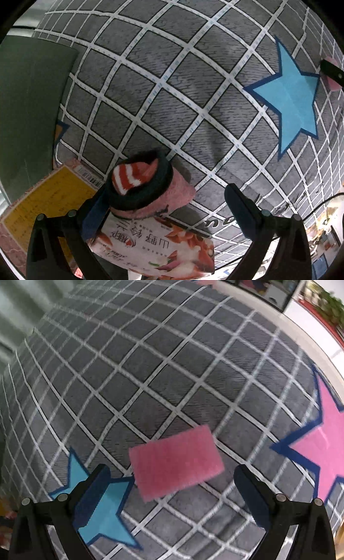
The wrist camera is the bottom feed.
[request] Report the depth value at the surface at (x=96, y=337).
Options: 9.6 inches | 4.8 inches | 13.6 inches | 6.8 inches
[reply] 6.8 inches
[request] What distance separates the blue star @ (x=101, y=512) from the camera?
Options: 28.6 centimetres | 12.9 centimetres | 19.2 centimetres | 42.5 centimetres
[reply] 12.9 centimetres
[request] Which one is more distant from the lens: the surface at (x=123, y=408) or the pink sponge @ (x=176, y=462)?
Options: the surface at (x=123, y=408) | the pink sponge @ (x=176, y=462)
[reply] the surface at (x=123, y=408)
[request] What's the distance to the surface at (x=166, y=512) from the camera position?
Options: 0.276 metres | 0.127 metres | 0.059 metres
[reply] 0.127 metres
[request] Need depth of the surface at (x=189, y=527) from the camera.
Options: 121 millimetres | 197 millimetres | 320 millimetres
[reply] 121 millimetres
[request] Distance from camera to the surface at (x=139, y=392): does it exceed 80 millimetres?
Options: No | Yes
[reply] Yes
